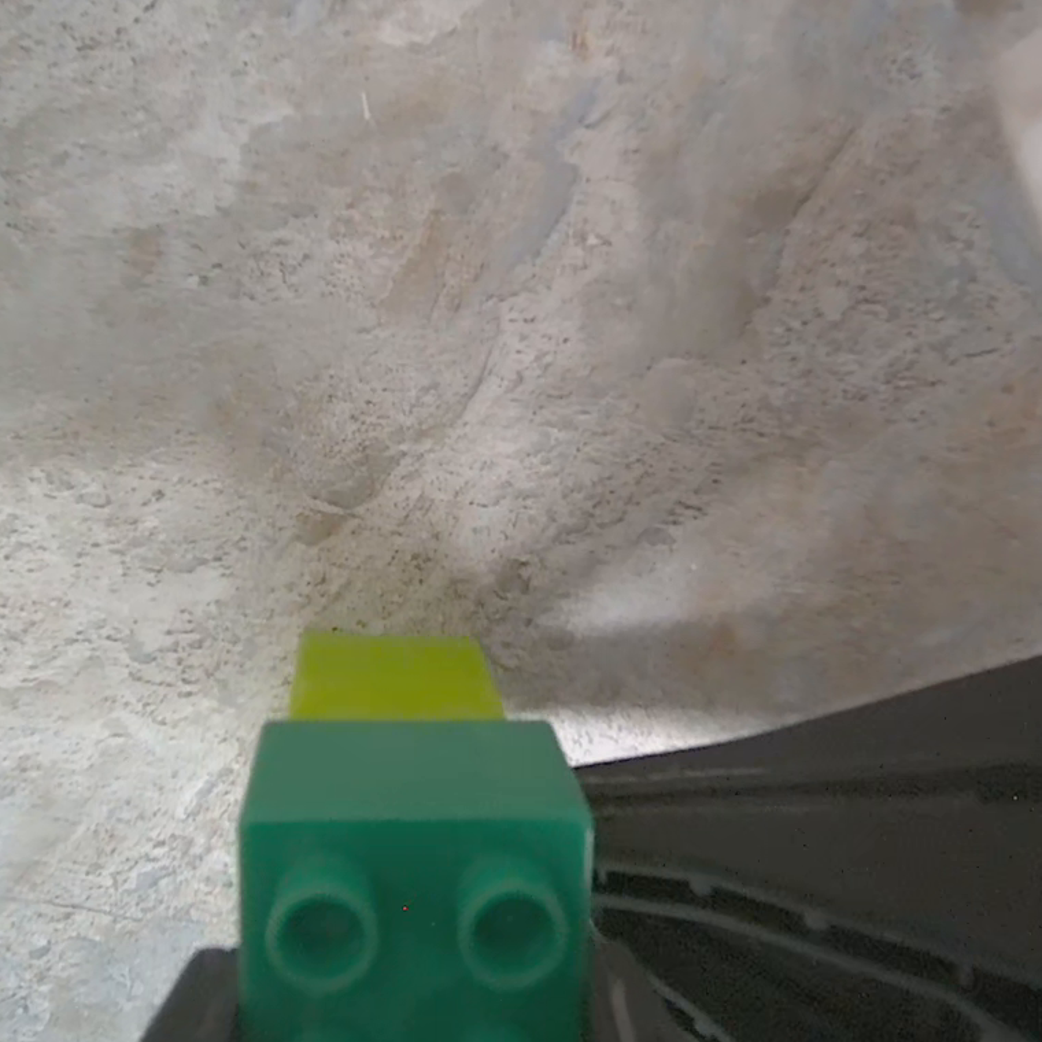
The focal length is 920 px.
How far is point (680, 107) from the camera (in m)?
0.140
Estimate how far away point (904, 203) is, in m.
0.144
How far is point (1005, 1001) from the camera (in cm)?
8.7
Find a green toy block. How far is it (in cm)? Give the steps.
Position in the image: (417, 831)
Opposite edges: (240, 979), (584, 979)
Span in the image = 584 − 240 = 344 px
Real span ≈ 3.0 cm
Distance from the camera = focal length × real span ÷ span in the image = 920 × 3.0 ÷ 344 = 8.0 cm
